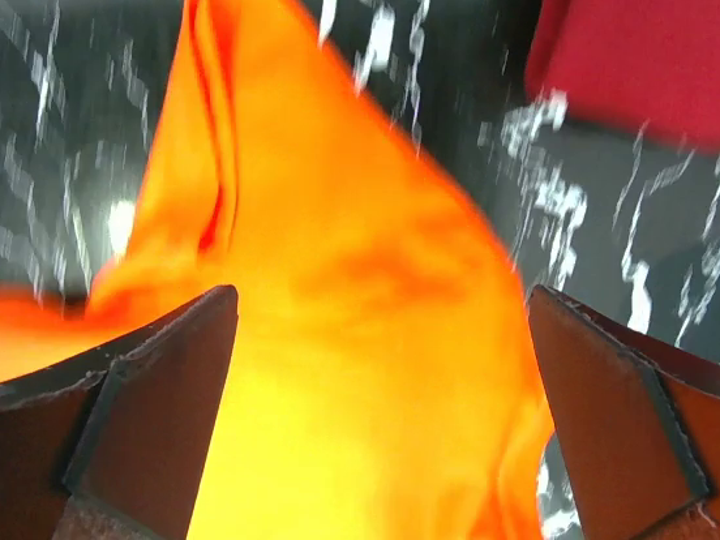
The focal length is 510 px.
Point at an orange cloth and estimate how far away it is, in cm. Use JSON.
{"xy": [384, 415], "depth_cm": 27.7}
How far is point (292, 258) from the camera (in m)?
0.260
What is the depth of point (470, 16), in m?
0.251
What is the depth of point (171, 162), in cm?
24.4
